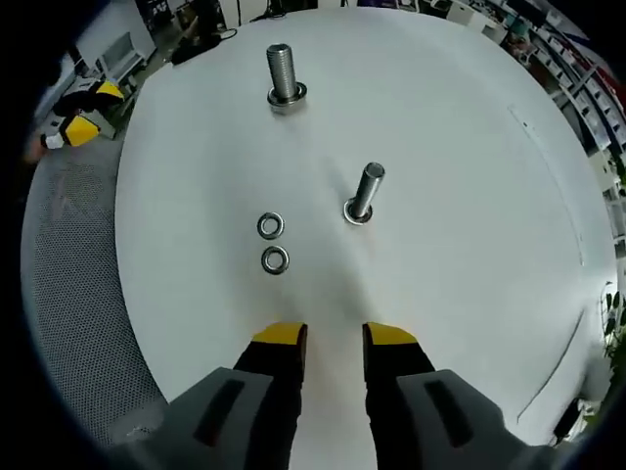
The direct distance between the thin bolt at pixel [277, 72] and the small steel washer at pixel [279, 250] works out to six inches.
